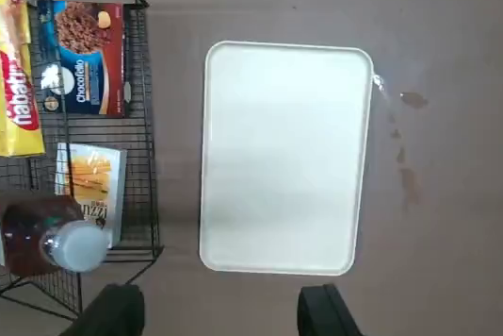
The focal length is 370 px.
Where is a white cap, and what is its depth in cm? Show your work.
Position in the image: (79, 250)
Edges: (55, 238), (106, 255)
Apparent size = √((106 − 55)² + (255 − 238)²) = 54 px
Actual size ≈ 4.0 cm
Depth = focal length × actual size / apparent size = 370 × 4.0 / 54 = 27.4 cm
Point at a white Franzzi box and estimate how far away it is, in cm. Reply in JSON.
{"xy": [98, 167], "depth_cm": 55.8}
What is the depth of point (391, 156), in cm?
60.6
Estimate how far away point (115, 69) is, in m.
0.526
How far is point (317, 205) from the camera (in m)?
0.618
